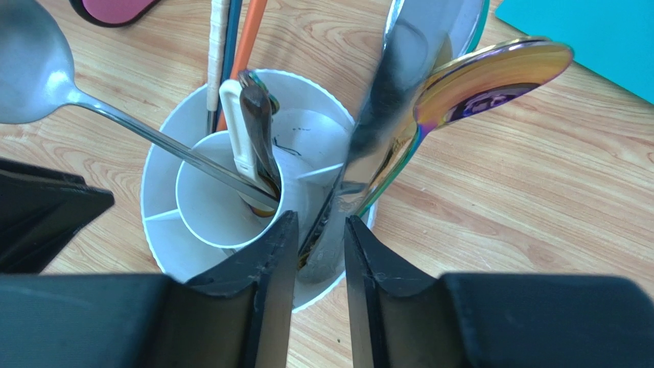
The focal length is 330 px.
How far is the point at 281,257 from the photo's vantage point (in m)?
0.097

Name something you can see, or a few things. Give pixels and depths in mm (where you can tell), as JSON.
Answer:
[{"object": "silver utensil", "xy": [399, 76]}, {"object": "iridescent spoon", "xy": [492, 76]}, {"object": "white partitioned holder", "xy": [161, 246], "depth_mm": 209}]

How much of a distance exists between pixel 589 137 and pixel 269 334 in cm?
27.8

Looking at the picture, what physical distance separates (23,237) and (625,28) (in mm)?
410

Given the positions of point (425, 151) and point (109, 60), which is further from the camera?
point (109, 60)

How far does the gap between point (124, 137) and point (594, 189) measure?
0.416 meters

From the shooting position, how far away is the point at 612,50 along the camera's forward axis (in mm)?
238

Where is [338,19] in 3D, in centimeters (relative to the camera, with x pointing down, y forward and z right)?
(-14.7, 29.4, 1.4)

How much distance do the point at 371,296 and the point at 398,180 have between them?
0.712ft

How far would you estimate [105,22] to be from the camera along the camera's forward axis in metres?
0.320

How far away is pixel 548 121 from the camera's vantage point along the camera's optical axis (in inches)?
9.83

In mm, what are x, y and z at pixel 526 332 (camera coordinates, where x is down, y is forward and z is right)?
(14, 31, 19)

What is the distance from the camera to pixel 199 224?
179mm

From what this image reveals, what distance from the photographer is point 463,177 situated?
260mm

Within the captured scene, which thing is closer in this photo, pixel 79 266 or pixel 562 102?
pixel 562 102

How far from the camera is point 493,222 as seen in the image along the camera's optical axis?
25.2 centimetres

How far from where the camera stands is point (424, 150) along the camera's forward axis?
26.8 centimetres
